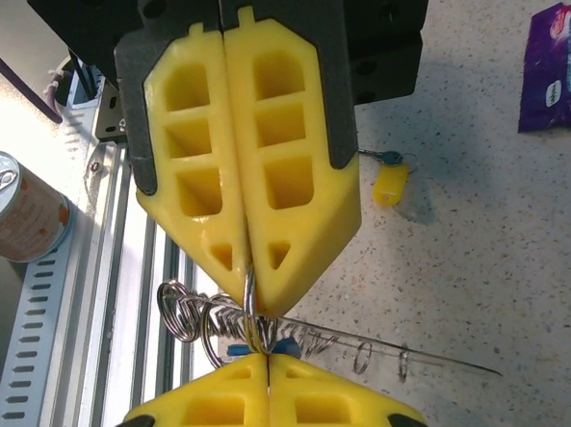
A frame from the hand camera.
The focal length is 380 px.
lens-to-can distance: 10.9 in
the can left or right of hand: Left
lens-to-yellow-headed key distance: 11.6 in
